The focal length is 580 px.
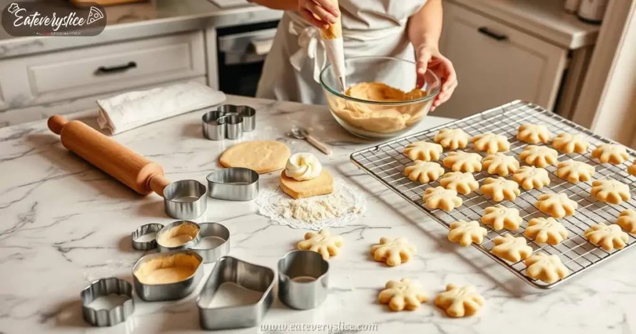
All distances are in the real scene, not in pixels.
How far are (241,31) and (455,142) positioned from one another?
1118mm

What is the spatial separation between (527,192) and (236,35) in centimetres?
129

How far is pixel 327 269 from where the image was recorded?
864 millimetres

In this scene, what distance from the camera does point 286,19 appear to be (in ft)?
5.43

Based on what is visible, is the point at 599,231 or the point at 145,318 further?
the point at 599,231

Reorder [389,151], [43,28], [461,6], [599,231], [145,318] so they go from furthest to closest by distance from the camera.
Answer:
[461,6], [43,28], [389,151], [599,231], [145,318]

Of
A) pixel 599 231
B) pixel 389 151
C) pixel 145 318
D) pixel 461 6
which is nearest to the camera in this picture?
pixel 145 318

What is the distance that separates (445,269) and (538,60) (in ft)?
4.24

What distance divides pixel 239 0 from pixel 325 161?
1086 mm

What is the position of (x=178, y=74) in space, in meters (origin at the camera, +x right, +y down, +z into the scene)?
(-0.50, -0.33, 2.07)

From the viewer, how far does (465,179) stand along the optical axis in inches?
44.3

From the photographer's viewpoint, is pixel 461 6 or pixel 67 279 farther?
pixel 461 6

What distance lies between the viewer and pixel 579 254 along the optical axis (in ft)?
3.17

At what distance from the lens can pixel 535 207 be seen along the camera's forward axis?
108cm

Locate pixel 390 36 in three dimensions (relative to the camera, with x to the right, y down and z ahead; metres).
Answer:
(0.20, -0.36, 1.58)

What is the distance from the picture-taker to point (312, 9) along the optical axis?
1208 millimetres

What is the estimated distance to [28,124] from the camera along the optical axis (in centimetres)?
133

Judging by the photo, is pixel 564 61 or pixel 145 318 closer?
pixel 145 318

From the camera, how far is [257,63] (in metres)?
2.20

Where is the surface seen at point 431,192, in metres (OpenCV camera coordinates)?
(0.21, 0.05, 1.09)

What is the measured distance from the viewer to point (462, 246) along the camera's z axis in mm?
992

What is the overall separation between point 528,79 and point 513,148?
0.87 metres

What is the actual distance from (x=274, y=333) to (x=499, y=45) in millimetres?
1656
